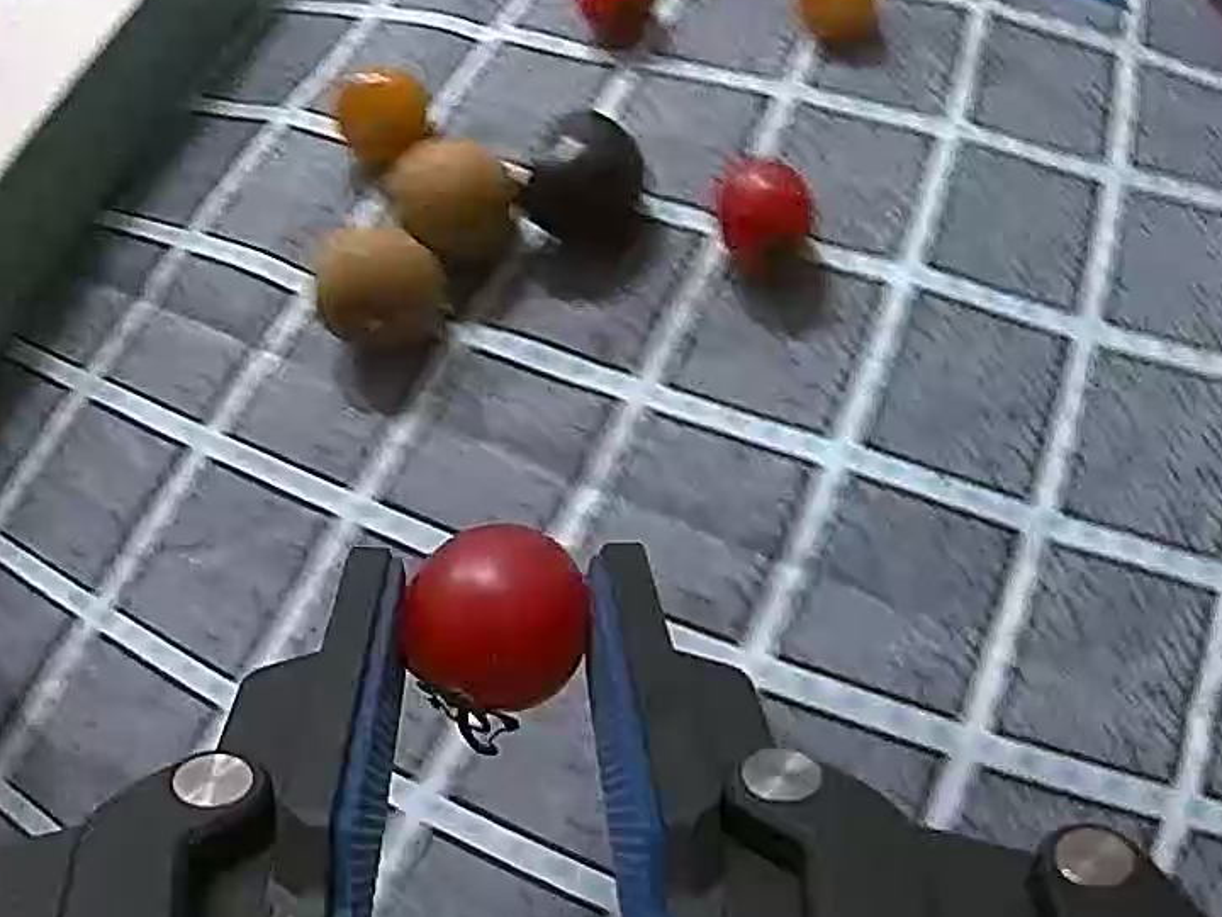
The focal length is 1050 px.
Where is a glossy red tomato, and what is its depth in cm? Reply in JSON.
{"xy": [496, 613], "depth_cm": 10.8}
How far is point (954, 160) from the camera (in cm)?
21.0
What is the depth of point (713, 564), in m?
0.173
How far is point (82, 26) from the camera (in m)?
0.311
